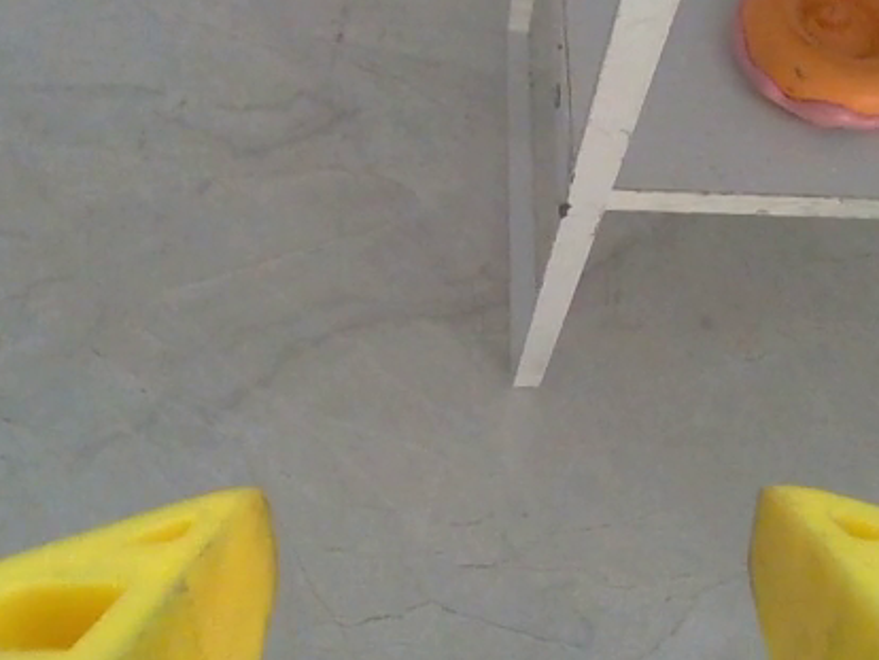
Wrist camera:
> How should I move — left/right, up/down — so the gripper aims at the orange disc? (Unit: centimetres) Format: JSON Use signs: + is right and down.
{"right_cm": 9.5, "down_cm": -1.5}
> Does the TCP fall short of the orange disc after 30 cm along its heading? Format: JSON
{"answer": false}
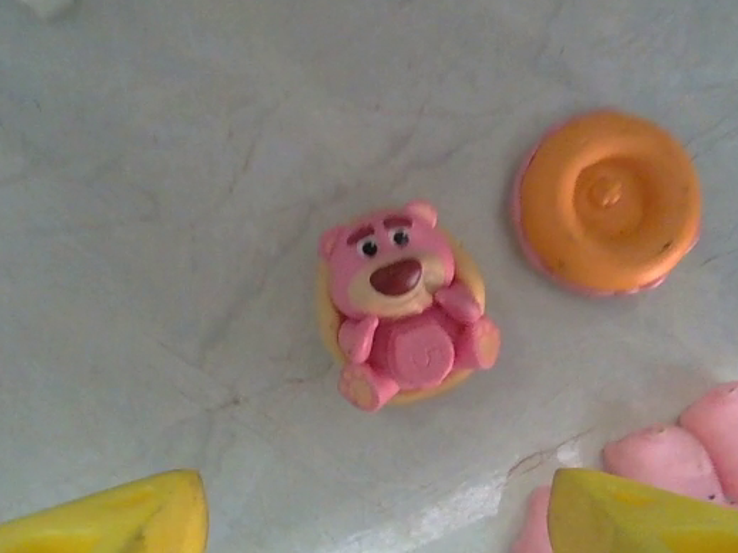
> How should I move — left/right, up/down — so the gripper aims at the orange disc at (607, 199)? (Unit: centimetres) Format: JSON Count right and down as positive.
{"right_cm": 7.3, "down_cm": -2.1}
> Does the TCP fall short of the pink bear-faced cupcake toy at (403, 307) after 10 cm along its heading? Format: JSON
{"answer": false}
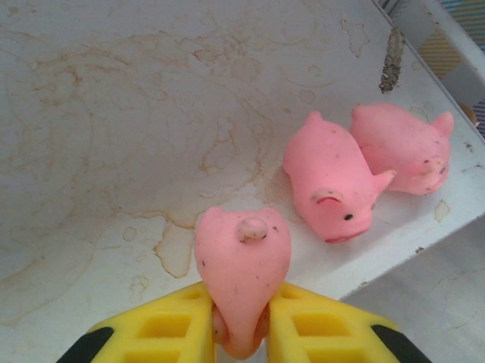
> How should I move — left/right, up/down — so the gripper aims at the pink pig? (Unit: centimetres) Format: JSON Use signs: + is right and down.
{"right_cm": 0.0, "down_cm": -2.2}
